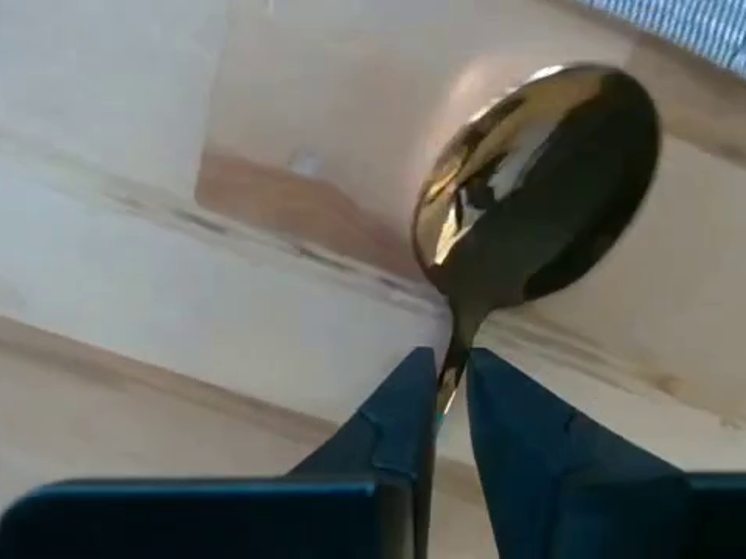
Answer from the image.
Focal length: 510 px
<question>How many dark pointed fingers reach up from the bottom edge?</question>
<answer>Two</answer>
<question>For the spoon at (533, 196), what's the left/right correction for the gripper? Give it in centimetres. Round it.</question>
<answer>Seen from the wrist camera, the spoon at (533, 196) is offset from the fingertips by 1 centimeter right.</answer>
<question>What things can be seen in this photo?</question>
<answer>A shiny spoon, gripper jaws, a pale wooden surface, blue striped material</answer>
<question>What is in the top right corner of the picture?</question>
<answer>It is something blue and white with a ribbed or striped look, possibly cloth.</answer>
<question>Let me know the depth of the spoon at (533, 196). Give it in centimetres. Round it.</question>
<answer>The range from the camera to the spoon at (533, 196) is 9 centimeters.</answer>
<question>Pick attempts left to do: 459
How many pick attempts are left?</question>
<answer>459 pick attempts</answer>
